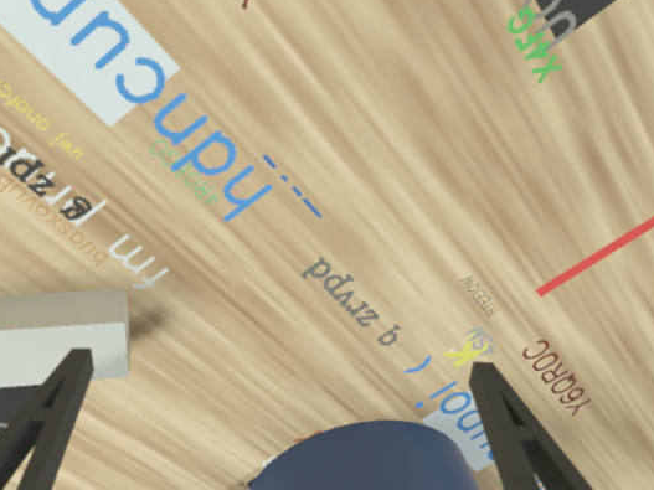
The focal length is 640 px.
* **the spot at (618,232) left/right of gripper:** right
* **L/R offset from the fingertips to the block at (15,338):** 7.0 centimeters left
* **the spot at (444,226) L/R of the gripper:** right
